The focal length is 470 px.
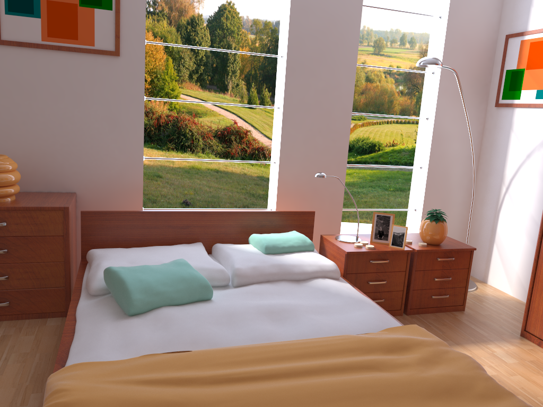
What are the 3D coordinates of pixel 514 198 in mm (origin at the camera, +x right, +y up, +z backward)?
(1739, 32, -3364)

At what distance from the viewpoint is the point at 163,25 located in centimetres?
474

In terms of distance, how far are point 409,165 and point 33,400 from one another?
452 cm

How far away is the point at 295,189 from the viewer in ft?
10.8

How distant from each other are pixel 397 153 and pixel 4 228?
13.6 ft

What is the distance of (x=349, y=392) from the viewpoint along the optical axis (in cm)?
147

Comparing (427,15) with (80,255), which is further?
(427,15)

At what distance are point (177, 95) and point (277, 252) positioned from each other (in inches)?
113

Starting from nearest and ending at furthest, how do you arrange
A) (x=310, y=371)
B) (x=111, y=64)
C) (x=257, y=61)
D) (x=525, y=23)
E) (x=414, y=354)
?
(x=310, y=371) → (x=414, y=354) → (x=111, y=64) → (x=525, y=23) → (x=257, y=61)

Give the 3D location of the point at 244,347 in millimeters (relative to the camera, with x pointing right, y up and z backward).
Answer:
(-96, -519, -1688)

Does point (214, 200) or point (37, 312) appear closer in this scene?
point (37, 312)

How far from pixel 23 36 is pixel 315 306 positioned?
215 cm

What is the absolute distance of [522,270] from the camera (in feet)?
10.8

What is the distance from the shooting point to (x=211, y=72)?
498 cm

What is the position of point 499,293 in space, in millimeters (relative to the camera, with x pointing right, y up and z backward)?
(1659, -653, -3418)

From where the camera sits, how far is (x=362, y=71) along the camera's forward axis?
5.22 meters

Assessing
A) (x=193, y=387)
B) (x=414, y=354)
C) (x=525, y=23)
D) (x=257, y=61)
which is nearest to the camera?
(x=193, y=387)

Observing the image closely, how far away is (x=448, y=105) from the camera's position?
3511 mm

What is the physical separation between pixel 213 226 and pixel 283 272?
639 millimetres

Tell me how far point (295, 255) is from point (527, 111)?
6.52 ft

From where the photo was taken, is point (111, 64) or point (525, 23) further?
point (525, 23)

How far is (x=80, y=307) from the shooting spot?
2014 mm

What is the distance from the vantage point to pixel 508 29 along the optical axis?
3.42 m
